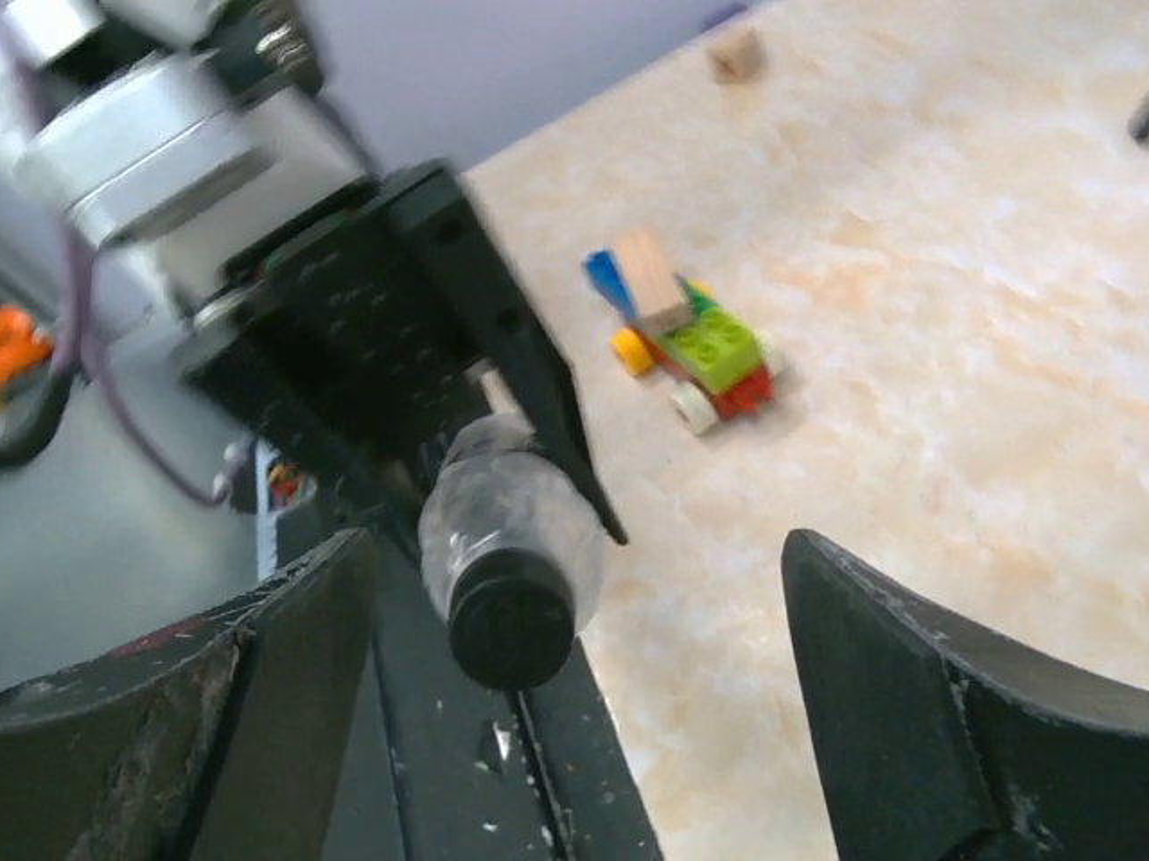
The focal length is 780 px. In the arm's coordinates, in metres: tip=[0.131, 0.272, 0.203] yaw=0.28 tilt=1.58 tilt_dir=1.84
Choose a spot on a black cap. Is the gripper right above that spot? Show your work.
Black cap: pixel (514, 600)
Where the gripper would land: (781, 812)
Error right in the image ≈ -0.026 m
Error up in the image ≈ 0.004 m
Image right, in the arm's axes = (cos(yaw), sin(yaw)) = (cos(0.28), sin(0.28)) = (0.961, 0.276)
Image up, in the arm's axes = (-sin(yaw), cos(yaw)) = (-0.276, 0.961)
Move = error right × image right + error up × image up = -0.026 × (0.961, 0.276) + 0.004 × (-0.276, 0.961) = (-0.026, -0.003) m
Target = tip + move = (0.131, 0.272) + (-0.026, -0.003) = (0.105, 0.269) m
Distance to move = √((-0.026)² + (-0.003)²) = 0.026 m
Lined up (within 0.02 m)? 0.026 ≥ 0.02, so no
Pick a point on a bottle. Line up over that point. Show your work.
Bottle: pixel (508, 530)
Where the gripper would land: (781, 812)
Error right in the image ≈ -0.034 m
Error up in the image ≈ 0.031 m
Image right, in the arm's axes = (cos(yaw), sin(yaw)) = (cos(0.28), sin(0.28)) = (0.961, 0.276)
Image up, in the arm's axes = (-sin(yaw), cos(yaw)) = (-0.276, 0.961)
Move = error right × image right + error up × image up = -0.034 × (0.961, 0.276) + 0.031 × (-0.276, 0.961) = (-0.041, 0.020) m
Target = tip + move = (0.131, 0.272) + (-0.041, 0.020) = (0.090, 0.292) m
Distance to move = √((-0.041)² + 0.020²) = 0.046 m
Lined up before the move (within 0.02 m)? 0.046 ≥ 0.02, so no
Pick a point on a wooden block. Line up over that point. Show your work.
Wooden block: pixel (647, 269)
Where the gripper would land: (781, 812)
Error right in the image ≈ -0.017 m
Error up in the image ≈ 0.246 m
Image right, in the arm's axes = (cos(yaw), sin(yaw)) = (cos(0.28), sin(0.28)) = (0.961, 0.276)
Image up, in the arm's axes = (-sin(yaw), cos(yaw)) = (-0.276, 0.961)
Move = error right × image right + error up × image up = -0.017 × (0.961, 0.276) + 0.246 × (-0.276, 0.961) = (-0.084, 0.232) m
Target = tip + move = (0.131, 0.272) + (-0.084, 0.232) = (0.047, 0.504) m
Distance to move = √((-0.084)² + 0.232²) = 0.247 m
Lined up before the move (within 0.02 m)? 0.247 ≥ 0.02, so no
